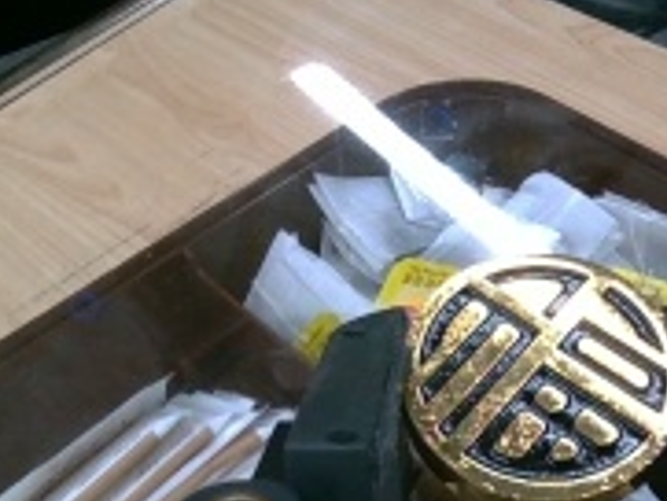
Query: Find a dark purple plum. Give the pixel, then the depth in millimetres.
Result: I can't answer that: there isn't a dark purple plum in the photo.
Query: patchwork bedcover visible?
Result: no
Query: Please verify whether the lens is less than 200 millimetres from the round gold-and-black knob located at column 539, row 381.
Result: yes
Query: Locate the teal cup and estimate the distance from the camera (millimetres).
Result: I can't tell, because I don't see any teal cup.
